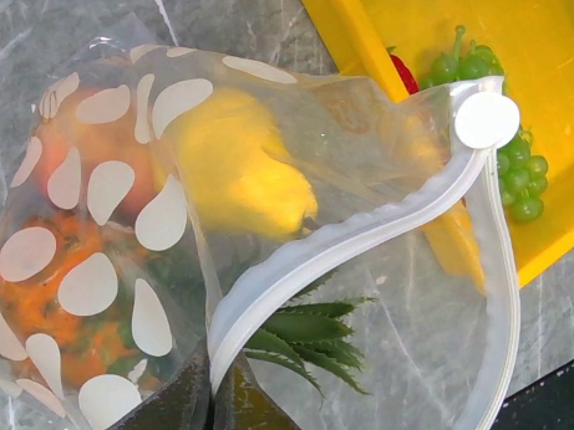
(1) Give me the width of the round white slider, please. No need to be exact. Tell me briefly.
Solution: Probably around 18 millimetres.
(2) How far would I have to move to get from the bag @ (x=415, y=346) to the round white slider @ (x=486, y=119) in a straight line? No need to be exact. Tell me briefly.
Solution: Around 281 millimetres, point to point.
